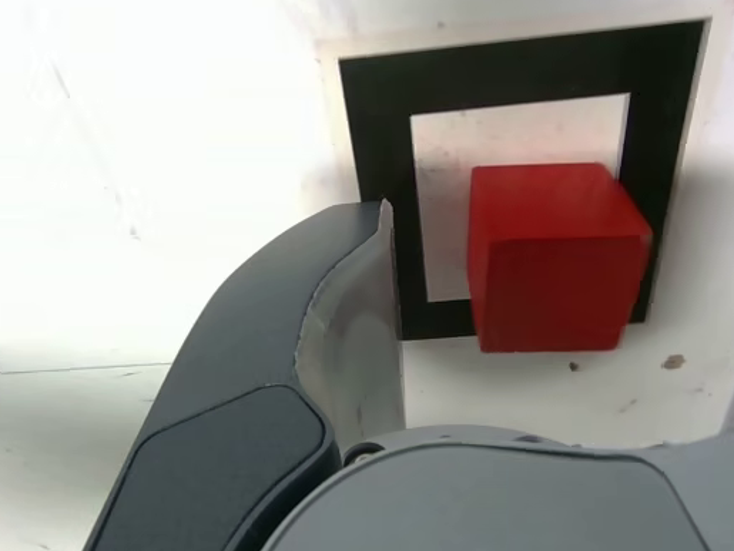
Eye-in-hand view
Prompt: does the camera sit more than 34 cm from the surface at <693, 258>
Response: Nope

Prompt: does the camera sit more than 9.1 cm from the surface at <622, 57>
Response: Yep

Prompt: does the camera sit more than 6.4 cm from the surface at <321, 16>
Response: Yep

